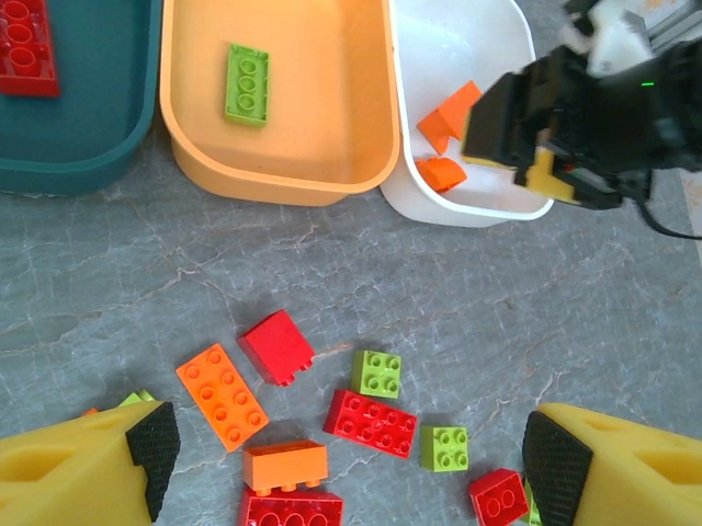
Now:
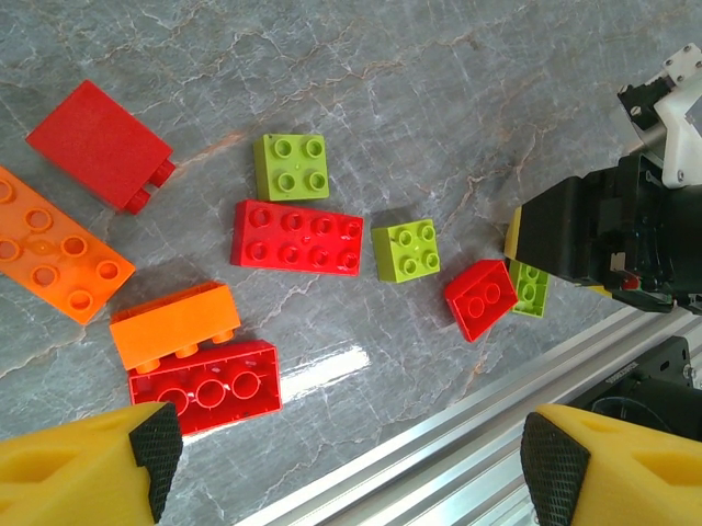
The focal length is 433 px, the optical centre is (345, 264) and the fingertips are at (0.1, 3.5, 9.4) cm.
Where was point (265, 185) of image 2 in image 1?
[359, 382]
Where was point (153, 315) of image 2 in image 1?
[278, 456]
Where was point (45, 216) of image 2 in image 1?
[230, 376]
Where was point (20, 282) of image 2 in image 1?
[205, 414]
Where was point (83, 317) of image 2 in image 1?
[232, 447]
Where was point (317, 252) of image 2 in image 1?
[383, 435]
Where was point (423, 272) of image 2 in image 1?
[455, 467]
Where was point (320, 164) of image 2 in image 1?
[396, 375]
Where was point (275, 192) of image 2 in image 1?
[365, 388]
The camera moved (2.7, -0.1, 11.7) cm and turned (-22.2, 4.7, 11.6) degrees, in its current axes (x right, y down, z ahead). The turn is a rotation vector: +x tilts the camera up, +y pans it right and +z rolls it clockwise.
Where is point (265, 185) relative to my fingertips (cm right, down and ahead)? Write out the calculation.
Match in image 1: (359, 382)
Lens distortion: small
With the camera's turn undone = (359, 382) rotated by (22.2, -4.7, -11.6) degrees = (329, 211)
Disparity in x = 329 - 265 = 64 px
Pixels from centre = 329 - 345 = -16 px
Depth = (focal length * move right - pixels from centre * move ahead) / disparity = (433 * 2.7 - (-16) * 11.7) / 64 = (1169.1 - (-187.2)) / 64 = 1356.3 / 64 = 21.2 cm
Right of the camera = (x - centre x) * depth / focal length = (265 - 345) * 21.2 / 433 = -3.9 cm
Down from the camera = (y - centre y) * depth / focal length = (185 - 264) * 21.2 / 433 = -3.9 cm
From the fingertips = (right, down, depth) - fingertips = (-3.9, -3.9, 21.2) - (0.1, 3.5, 9.4) = (-4.0, -7.4, 11.8) cm
Between the fingers? no
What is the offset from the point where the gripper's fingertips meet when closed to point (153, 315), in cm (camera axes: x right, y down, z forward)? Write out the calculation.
Match in image 1: (278, 456)
Lens distortion: small
With the camera's turn undone = (278, 456) rotated by (22.2, -4.7, -11.6) degrees = (270, 291)
Disparity in x = 270 - 153 = 117 px
Pixels from centre = 270 - 345 = -75 px
Depth = (focal length * move right - pixels from centre * move ahead) / disparity = (433 * 2.7 - (-75) * 11.7) / 117 = (1169.1 - (-877.5)) / 117 = 2046.6 / 117 = 17.5 cm
Right of the camera = (x - centre x) * depth / focal length = (153 - 345) * 17.5 / 433 = -7.8 cm
Down from the camera = (y - centre y) * depth / focal length = (315 - 264) * 17.5 / 433 = 2.1 cm
From the fingertips = (right, down, depth) - fingertips = (-7.8, 2.1, 17.5) - (0.1, 3.5, 9.4) = (-7.9, -1.4, 8.1) cm
Between the fingers? no
